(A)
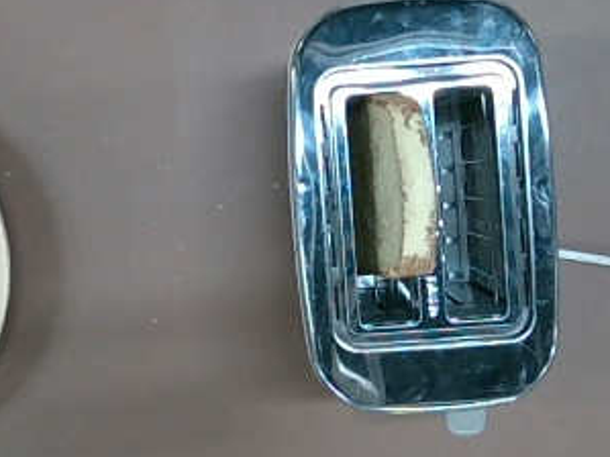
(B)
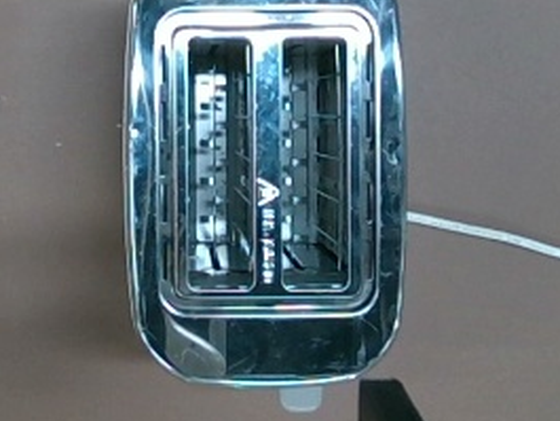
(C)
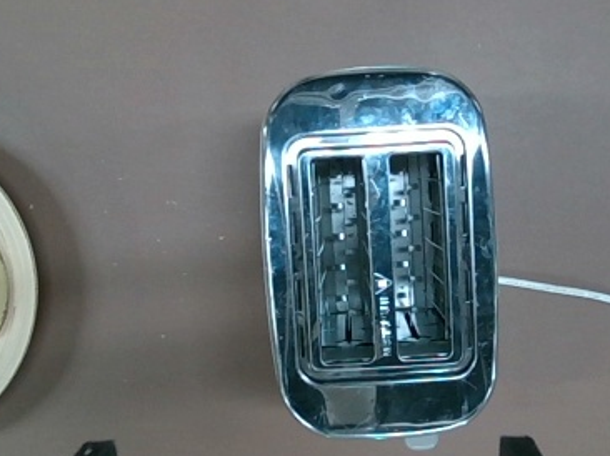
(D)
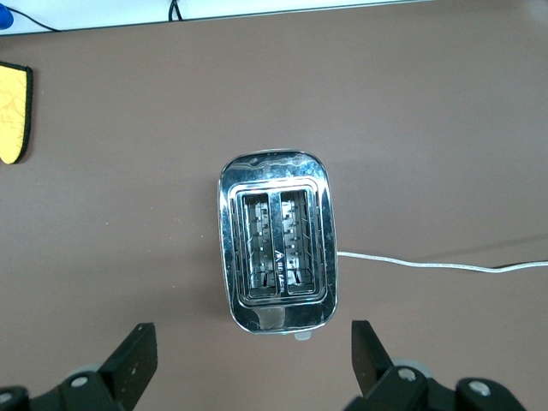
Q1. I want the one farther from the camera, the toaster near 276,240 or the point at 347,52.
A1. the point at 347,52

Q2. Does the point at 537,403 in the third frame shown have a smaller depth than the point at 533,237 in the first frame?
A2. no

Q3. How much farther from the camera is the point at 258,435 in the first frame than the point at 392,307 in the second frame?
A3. 0.191 m

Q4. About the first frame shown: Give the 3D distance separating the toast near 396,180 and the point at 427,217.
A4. 0.027 m

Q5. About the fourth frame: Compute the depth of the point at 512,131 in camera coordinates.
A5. 0.628 m

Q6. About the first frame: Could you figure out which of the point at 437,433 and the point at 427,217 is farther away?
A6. the point at 437,433

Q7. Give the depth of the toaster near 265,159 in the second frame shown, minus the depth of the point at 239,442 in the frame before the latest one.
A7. -0.179 m

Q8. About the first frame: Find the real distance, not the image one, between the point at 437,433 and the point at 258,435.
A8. 0.149 m

